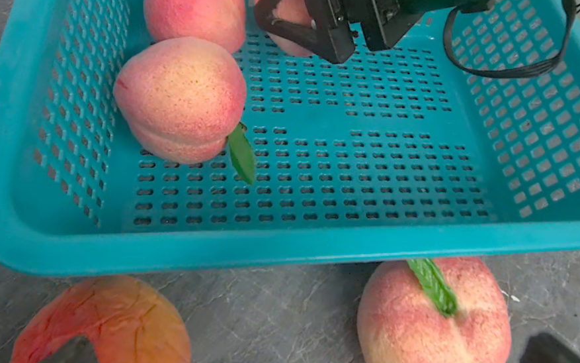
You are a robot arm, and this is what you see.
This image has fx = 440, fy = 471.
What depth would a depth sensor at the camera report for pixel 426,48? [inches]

16.0 inches.

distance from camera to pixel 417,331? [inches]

8.9 inches.

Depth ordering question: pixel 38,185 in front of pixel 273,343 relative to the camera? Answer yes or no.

Yes.

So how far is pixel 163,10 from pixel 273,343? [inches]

8.1 inches.

